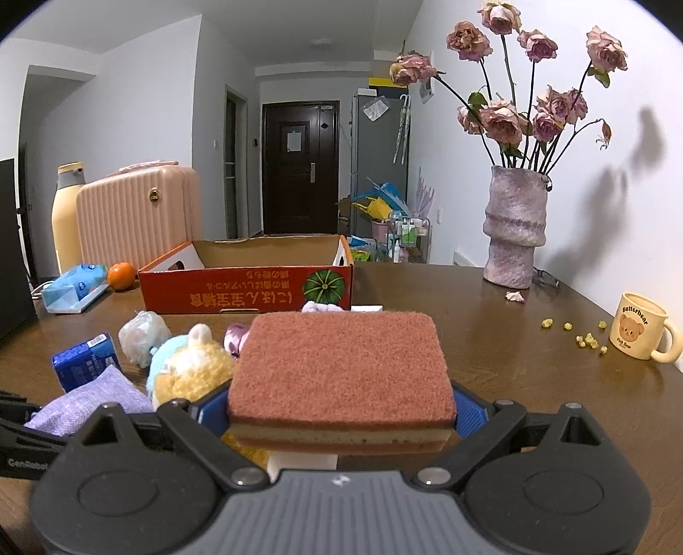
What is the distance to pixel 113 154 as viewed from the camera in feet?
7.408

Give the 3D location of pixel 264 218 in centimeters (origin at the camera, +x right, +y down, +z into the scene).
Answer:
(-121.5, -139.6, 470.6)

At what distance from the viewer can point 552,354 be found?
0.342 m

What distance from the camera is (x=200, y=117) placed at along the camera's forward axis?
2366mm

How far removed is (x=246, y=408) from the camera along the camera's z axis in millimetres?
107

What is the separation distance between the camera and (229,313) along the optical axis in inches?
17.25

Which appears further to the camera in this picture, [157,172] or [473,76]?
[473,76]

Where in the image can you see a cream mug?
(640, 327)

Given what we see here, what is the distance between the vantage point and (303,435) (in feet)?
0.355

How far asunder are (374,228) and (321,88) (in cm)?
280.5

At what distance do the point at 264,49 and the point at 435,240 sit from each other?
3.344 m

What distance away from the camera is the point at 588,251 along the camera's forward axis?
1.769 feet

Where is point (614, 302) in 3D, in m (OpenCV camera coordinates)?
(0.540, -0.012, 0.460)

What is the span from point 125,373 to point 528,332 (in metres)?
0.519

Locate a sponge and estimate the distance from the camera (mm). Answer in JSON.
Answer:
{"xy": [342, 376], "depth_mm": 121}

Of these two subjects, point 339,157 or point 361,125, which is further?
point 339,157

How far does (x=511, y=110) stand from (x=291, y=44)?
3918 millimetres

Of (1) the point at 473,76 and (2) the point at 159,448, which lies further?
(1) the point at 473,76

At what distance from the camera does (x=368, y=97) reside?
8.277 feet
